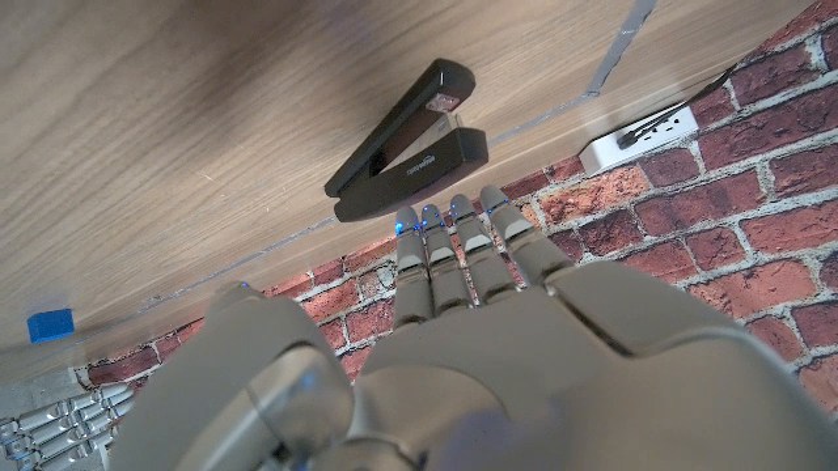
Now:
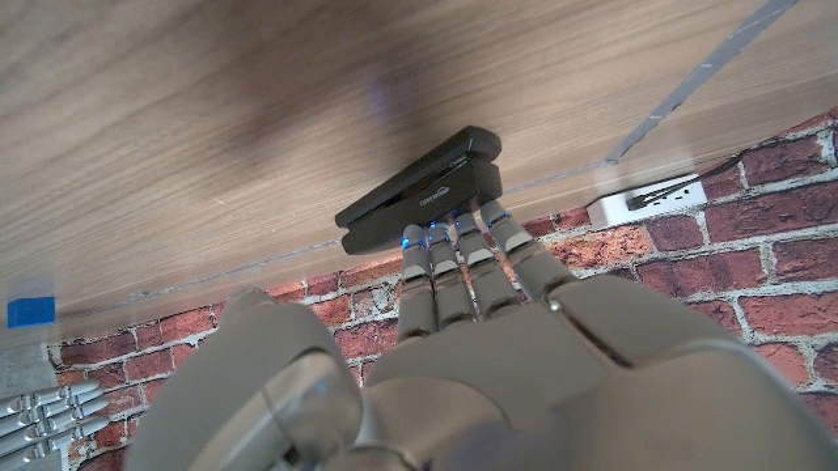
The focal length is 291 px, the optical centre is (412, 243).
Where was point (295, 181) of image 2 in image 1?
[277, 144]
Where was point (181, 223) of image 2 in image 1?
[175, 206]
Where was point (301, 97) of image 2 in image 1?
[264, 38]
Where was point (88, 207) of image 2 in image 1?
[82, 194]
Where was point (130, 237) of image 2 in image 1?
[129, 228]
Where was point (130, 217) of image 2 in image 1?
[124, 204]
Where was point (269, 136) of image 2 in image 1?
[241, 91]
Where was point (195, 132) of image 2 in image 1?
[169, 93]
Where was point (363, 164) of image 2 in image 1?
[340, 118]
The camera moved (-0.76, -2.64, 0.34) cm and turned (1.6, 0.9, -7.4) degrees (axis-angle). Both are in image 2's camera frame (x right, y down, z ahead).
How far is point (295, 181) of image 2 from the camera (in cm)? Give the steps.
In image 1: (277, 144)
Lens distortion: small, but non-square pixels can throw off triangulation
Estimated depth ~ 17.5 cm
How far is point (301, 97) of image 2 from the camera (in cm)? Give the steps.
In image 1: (264, 38)
Lens distortion: small, but non-square pixels can throw off triangulation
Estimated depth ~ 11.5 cm
